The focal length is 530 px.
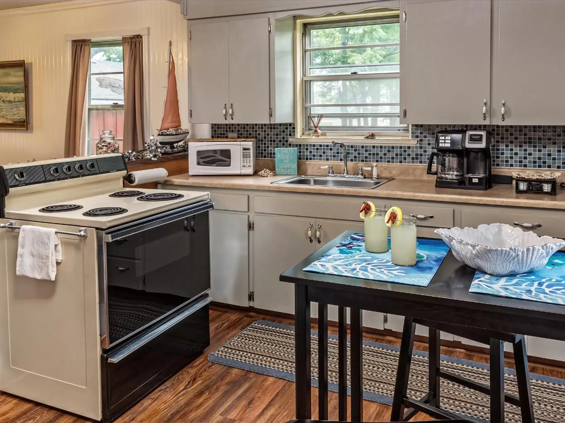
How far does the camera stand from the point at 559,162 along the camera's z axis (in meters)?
3.29

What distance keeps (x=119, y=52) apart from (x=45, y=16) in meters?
0.97

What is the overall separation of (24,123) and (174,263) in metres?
3.56

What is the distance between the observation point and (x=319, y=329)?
1818mm

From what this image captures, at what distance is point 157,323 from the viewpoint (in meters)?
2.67

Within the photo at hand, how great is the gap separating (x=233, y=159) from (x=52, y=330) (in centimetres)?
185

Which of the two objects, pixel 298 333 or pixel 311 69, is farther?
pixel 311 69

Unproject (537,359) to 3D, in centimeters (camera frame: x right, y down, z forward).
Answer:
(140, 82, 292)

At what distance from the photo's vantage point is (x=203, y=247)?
3021 mm

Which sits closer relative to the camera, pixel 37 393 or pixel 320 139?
pixel 37 393

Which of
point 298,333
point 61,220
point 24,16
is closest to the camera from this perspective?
point 298,333

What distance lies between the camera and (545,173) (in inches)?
121

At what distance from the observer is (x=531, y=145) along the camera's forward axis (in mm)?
3353

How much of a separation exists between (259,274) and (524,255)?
225 cm

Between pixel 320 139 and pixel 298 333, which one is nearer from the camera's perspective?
pixel 298 333

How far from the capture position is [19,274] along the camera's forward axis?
2438 mm

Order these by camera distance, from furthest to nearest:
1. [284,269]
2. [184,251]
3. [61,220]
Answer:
1. [284,269]
2. [184,251]
3. [61,220]

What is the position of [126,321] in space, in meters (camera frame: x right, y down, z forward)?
(-0.71, 0.50, 2.44)

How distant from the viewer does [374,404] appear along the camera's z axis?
8.28 ft

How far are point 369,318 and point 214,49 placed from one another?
2205mm

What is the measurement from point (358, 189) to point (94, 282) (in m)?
1.63

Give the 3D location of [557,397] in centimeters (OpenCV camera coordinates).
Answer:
(132, 90, 255)

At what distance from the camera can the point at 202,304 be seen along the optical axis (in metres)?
3.01
